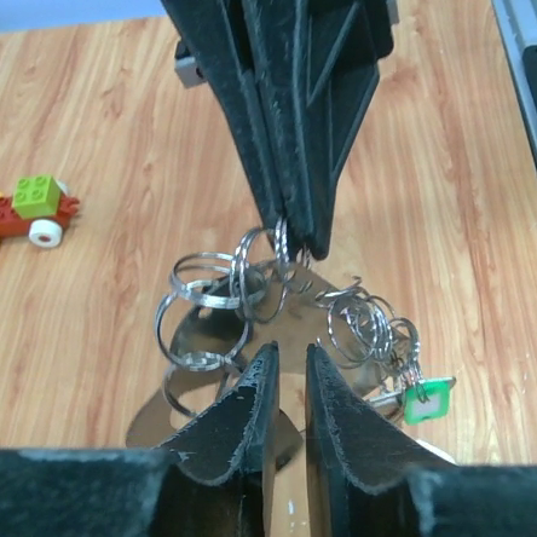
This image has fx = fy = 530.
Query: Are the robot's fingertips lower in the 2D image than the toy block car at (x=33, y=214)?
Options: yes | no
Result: yes
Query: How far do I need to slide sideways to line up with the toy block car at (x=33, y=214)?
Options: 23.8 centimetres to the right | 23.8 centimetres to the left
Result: 23.8 centimetres to the left
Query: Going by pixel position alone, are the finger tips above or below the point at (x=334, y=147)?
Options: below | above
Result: below
